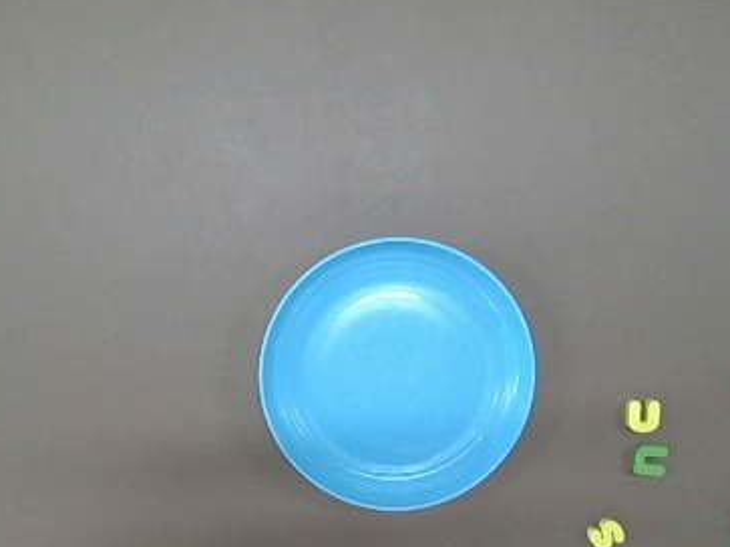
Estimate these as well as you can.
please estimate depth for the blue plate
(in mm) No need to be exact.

about 575 mm

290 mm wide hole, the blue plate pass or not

yes

